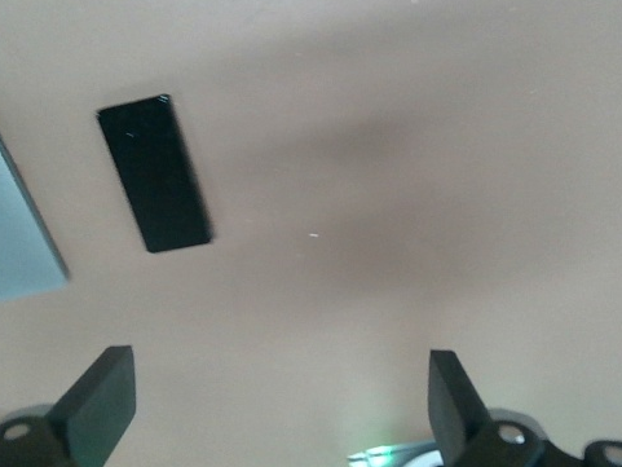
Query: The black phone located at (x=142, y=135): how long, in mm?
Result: About 157 mm.
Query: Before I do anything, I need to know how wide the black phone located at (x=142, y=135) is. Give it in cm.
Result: Maybe 7.3 cm.
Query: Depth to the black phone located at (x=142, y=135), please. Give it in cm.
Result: Roughly 47.9 cm.
